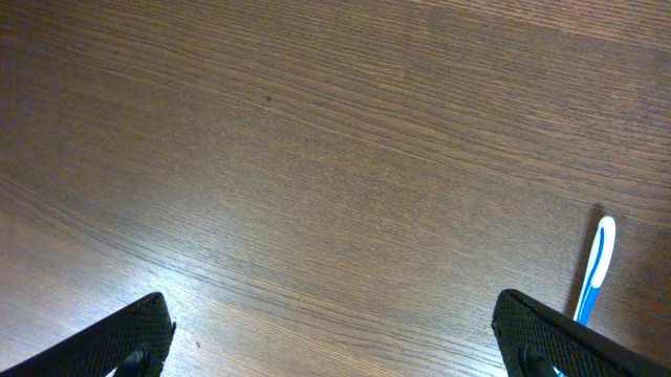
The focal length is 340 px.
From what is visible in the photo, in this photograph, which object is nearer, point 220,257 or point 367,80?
point 367,80

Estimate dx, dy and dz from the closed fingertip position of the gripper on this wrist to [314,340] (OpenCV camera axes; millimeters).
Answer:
(-19, 99, 203)

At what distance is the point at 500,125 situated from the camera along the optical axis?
0.787 feet

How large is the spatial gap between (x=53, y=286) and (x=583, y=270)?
49.0cm

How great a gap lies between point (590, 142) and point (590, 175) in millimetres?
22

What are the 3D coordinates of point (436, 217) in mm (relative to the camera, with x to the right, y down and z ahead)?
(76, 21, 259)

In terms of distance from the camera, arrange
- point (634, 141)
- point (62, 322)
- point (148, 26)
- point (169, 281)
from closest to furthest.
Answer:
1. point (634, 141)
2. point (148, 26)
3. point (169, 281)
4. point (62, 322)

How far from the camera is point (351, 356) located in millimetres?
292

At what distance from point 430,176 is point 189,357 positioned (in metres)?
0.29

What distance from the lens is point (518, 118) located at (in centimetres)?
23.7

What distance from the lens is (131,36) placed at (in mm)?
292

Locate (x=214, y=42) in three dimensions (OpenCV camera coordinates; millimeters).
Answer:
(-100, -120, 277)

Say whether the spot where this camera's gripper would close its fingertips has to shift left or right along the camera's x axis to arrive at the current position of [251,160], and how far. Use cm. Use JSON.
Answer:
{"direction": "left", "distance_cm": 7.1}

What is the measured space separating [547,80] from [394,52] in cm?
10.6

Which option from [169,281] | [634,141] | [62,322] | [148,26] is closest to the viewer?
[634,141]

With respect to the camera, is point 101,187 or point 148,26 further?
point 101,187

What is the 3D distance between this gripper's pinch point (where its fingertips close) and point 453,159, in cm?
18.6

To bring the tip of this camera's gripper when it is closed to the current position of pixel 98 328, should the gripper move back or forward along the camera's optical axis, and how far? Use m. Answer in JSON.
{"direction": "back", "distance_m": 0.024}

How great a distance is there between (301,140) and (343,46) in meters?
0.08

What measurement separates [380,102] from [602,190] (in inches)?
6.53

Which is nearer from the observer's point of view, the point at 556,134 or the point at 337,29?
the point at 556,134

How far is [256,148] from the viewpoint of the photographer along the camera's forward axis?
0.926 feet

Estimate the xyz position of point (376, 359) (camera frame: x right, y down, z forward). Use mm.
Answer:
(34, 145, 288)

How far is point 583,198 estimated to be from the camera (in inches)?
9.25

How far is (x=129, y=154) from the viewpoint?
310 mm

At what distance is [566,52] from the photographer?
0.736ft

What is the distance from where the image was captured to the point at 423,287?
26.9 centimetres
